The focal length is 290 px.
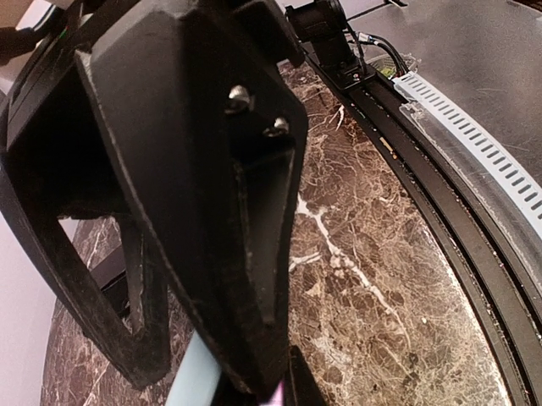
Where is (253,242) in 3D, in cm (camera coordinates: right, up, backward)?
(-0.3, -1.0, -7.7)

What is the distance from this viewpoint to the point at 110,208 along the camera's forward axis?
9.3 cm

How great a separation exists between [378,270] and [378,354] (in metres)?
0.077

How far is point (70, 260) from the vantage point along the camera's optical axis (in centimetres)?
7.1

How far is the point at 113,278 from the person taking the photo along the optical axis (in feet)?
1.390

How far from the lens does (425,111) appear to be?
1.051 feet

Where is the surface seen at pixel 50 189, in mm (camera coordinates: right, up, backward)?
(-65, 4, -71)

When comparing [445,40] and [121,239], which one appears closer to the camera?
[121,239]

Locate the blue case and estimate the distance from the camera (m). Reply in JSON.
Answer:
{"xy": [188, 388], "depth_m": 0.061}

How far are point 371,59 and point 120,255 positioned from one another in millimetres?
556

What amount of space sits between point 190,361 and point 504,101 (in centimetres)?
41.3

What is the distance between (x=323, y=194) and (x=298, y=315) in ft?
0.460

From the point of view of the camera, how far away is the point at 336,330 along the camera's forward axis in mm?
233

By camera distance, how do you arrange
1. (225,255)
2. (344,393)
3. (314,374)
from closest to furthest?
(225,255) < (344,393) < (314,374)

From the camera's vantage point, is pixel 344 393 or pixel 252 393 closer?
pixel 252 393

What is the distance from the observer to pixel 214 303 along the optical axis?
0.048m

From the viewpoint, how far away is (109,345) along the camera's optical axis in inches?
2.78

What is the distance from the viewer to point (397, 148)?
31.5 cm
